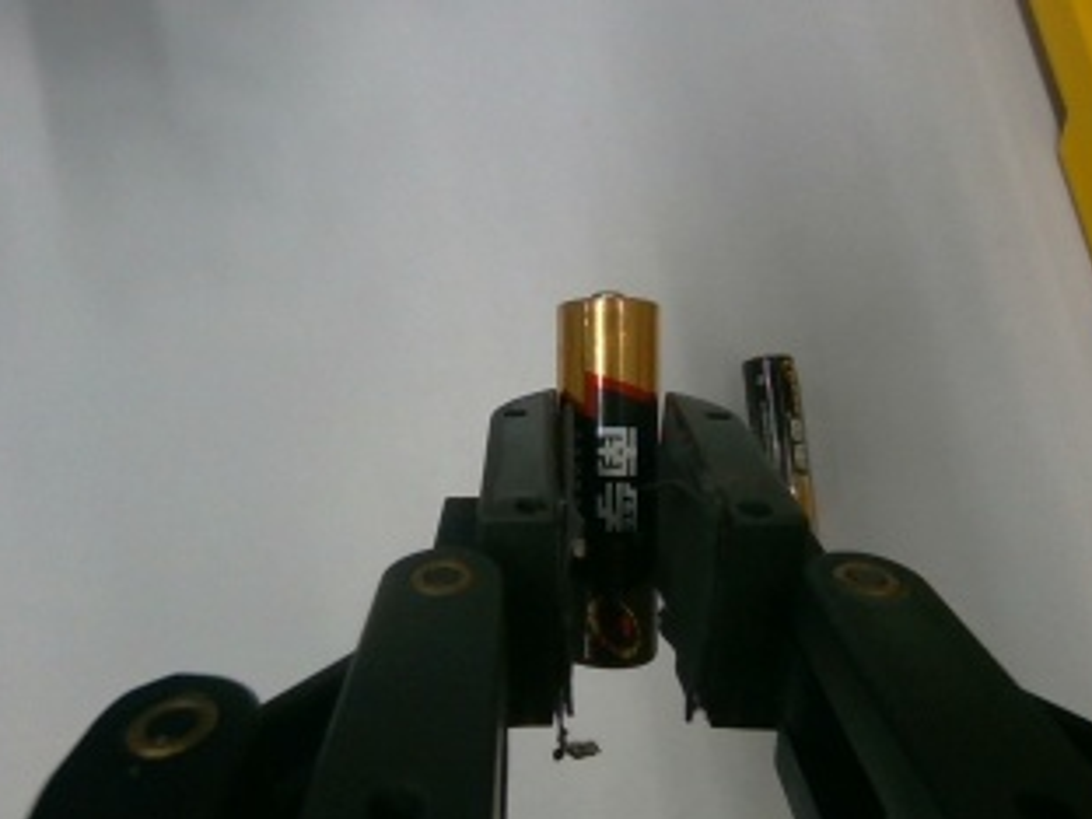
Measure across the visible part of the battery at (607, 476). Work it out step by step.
Real size ≈ 4.9 cm
Edge pixels: (607, 292), (607, 666)
Size in the image = 666 - 292 = 374 px
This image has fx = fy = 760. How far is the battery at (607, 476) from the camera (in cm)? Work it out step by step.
Depth = focal length · real size / size in the image = 760 · 4.9 / 374 = 10.0 cm
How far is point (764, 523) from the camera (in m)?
0.07
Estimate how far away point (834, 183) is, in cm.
22.9
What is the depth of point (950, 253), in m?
0.23
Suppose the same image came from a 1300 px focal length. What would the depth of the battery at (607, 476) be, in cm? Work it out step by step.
Depth = focal length · real size / size in the image = 1300 · 4.9 / 374 = 17.0 cm
